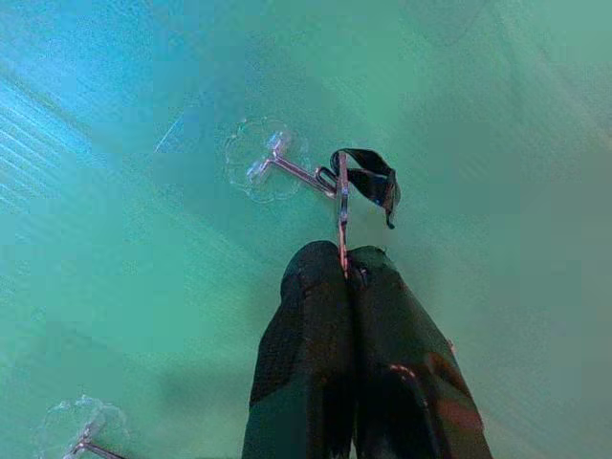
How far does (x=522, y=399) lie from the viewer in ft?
0.497

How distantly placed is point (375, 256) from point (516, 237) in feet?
0.251

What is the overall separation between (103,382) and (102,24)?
100mm

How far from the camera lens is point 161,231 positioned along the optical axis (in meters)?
0.112

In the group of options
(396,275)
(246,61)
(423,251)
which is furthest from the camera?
(423,251)

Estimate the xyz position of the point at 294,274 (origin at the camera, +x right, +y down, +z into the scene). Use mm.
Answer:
(-3, 10, 86)

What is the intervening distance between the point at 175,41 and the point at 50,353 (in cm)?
9.5

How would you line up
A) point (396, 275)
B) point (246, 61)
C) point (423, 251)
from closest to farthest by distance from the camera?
1. point (396, 275)
2. point (246, 61)
3. point (423, 251)

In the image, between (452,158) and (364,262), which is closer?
(364,262)

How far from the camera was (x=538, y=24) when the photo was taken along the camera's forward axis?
127mm

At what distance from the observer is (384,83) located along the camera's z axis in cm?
11.8

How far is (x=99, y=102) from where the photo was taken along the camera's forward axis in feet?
0.340

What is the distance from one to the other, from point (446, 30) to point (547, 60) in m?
0.039

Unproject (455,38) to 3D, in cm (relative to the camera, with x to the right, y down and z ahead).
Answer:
(4.6, -5.9, 12.1)

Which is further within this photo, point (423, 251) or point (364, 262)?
point (423, 251)

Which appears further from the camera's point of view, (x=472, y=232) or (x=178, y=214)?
(x=472, y=232)

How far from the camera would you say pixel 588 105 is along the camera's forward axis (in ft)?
0.448

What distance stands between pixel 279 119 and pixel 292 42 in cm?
2.2

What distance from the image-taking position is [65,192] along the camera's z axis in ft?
0.346

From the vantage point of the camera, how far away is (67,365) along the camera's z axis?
113 millimetres

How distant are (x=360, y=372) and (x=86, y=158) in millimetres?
91

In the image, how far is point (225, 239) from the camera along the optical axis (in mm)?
116

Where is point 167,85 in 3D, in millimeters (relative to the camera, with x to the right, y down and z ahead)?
(-39, -39, 106)
